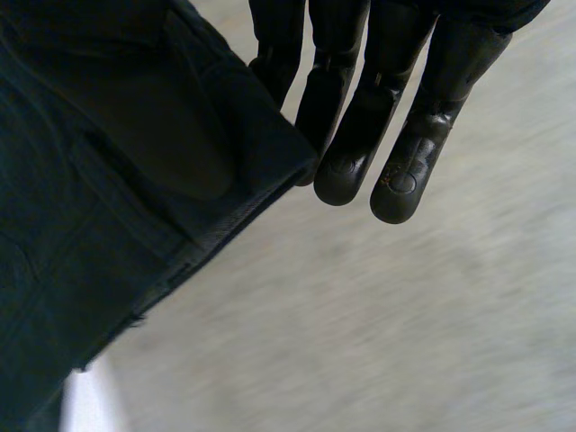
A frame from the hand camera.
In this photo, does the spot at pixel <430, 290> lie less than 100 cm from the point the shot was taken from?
Yes
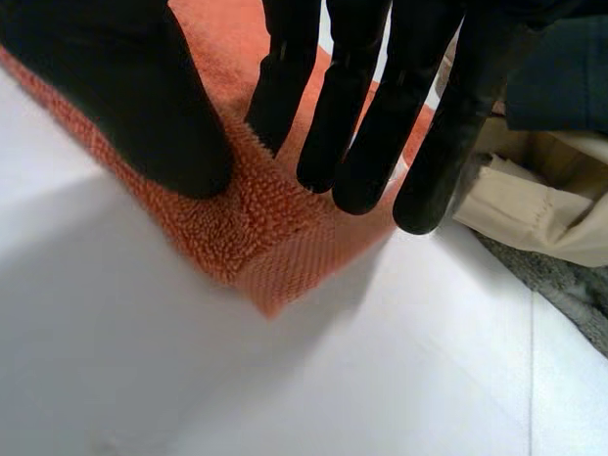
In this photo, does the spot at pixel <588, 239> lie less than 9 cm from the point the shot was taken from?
No
